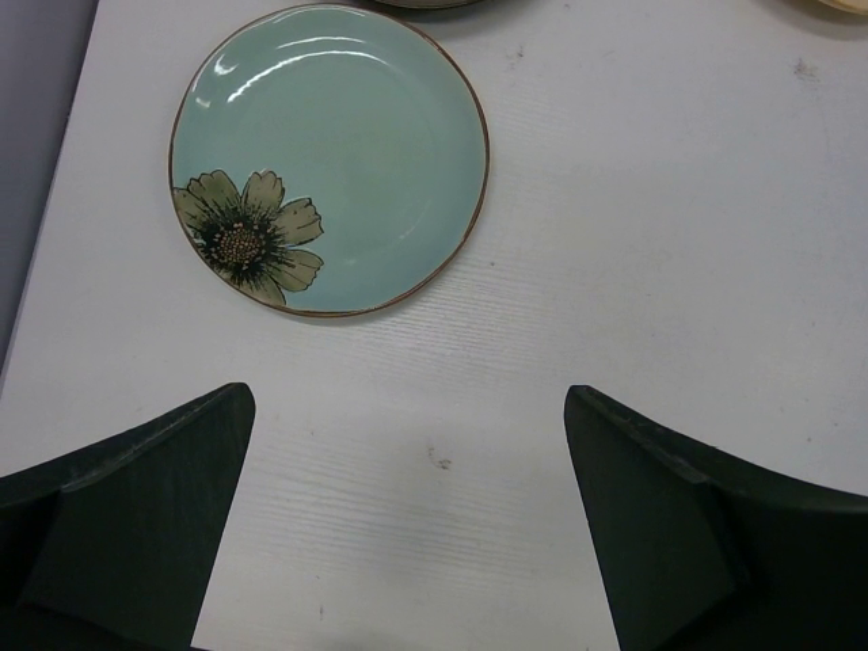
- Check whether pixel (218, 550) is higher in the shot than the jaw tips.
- No.
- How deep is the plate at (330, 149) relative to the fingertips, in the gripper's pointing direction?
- Something like 22.3 cm.
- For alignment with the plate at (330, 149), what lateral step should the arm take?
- For the plate at (330, 149): 5.9 cm left.
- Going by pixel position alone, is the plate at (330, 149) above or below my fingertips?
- In the photo, the plate at (330, 149) is above the fingertips.
